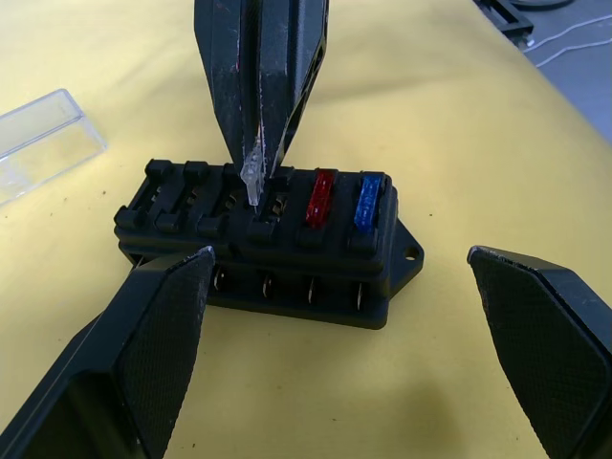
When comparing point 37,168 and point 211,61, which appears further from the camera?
point 37,168

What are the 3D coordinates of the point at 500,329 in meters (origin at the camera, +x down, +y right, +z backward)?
(0.023, 0.045, -0.087)

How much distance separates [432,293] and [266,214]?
6.3cm

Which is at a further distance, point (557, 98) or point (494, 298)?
point (557, 98)

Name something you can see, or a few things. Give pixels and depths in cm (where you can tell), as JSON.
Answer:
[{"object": "clear cover", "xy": [38, 143]}, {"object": "blue fuse", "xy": [368, 200], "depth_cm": 11.5}, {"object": "red fuse", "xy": [320, 198], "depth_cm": 11.9}]

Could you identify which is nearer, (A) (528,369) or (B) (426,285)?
(A) (528,369)

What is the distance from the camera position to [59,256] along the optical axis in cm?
15.6

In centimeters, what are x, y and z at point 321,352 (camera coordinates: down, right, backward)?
(4.0, 0.5, -12.3)

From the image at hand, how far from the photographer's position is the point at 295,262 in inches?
4.51

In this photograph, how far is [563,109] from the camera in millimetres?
180

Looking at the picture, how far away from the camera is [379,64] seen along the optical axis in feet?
0.698

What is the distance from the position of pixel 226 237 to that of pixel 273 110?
0.136ft

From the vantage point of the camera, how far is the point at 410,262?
0.432 feet

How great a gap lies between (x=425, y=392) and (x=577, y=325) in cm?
5.9

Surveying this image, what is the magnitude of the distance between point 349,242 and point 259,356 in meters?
0.049

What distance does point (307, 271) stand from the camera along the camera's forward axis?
0.379ft

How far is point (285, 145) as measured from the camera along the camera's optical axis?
0.392 ft

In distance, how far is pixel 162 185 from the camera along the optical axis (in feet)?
0.445
